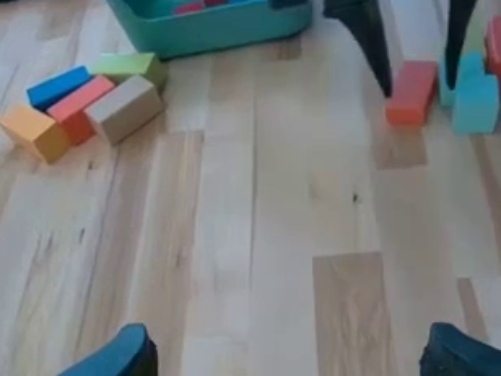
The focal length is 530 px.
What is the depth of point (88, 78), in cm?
49.5
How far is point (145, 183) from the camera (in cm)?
44.5
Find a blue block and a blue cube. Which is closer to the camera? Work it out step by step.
Blue block: at (51, 90), depth ≈ 49.2 cm
Blue cube: at (470, 62), depth ≈ 40.7 cm
Compare the depths: 40.7 < 49.2
Answer: blue cube
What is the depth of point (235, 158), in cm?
44.2
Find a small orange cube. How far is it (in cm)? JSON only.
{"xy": [409, 101], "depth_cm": 41.5}
